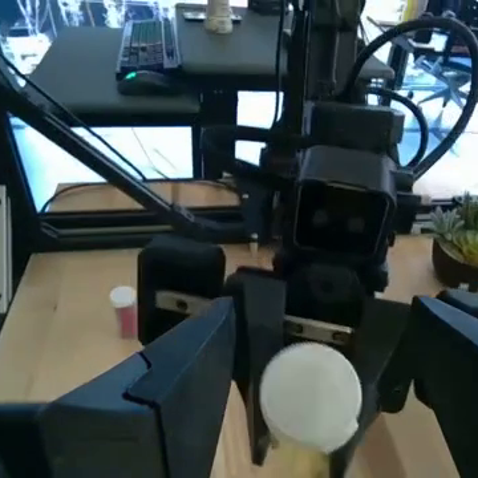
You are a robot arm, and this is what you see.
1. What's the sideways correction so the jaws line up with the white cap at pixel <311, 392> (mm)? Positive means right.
-5
